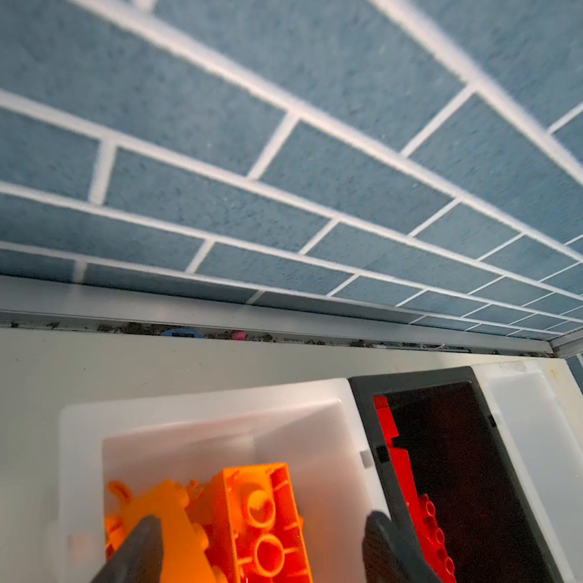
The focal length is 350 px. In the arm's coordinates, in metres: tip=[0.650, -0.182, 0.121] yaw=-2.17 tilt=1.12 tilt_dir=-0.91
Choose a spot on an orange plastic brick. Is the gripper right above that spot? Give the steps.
Orange plastic brick: pixel (244, 509)
Spot straight below the gripper: (199, 527)
Error right in the picture ≈ 0.021 m
Error up in the picture ≈ 0.007 m
Picture right, in the arm's axes = (cos(yaw), sin(yaw)) = (cos(-2.17), sin(-2.17)) = (-0.564, -0.826)
Picture up, in the arm's axes = (-sin(yaw), cos(yaw)) = (0.826, -0.564)
Move = error right × picture right + error up × picture up = 0.021 × (-0.564, -0.826) + 0.007 × (0.826, -0.564) = (-0.006, -0.021) m
Target = tip + move = (0.650, -0.182) + (-0.006, -0.021) = (0.644, -0.203) m
Distance to move = √((-0.006)² + (-0.021)²) = 0.022 m
Lined up (within 0.02 m)? 0.022 ≥ 0.02, so no
